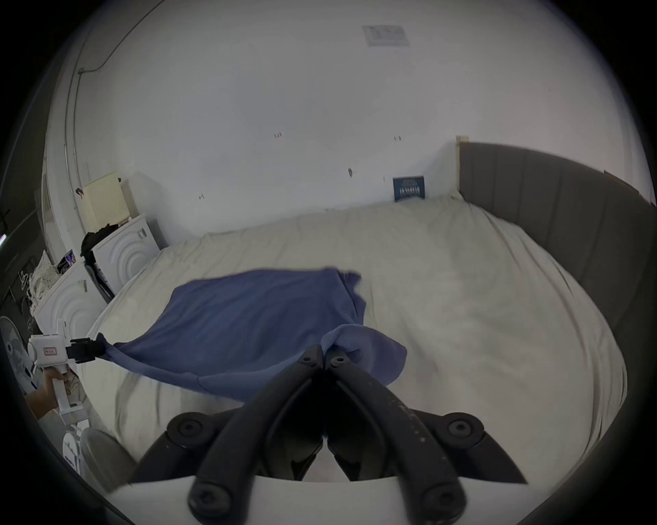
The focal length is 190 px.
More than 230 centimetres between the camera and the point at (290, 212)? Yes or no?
No.
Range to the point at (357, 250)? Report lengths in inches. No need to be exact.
22 inches from the camera.
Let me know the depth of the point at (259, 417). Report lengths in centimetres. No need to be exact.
Estimated at 5 centimetres.
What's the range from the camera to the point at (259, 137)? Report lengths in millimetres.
About 881 millimetres from the camera.
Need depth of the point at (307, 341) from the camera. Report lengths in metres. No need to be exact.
Estimated at 0.32 metres.
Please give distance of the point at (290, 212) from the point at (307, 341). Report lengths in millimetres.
That's roughly 924 millimetres.
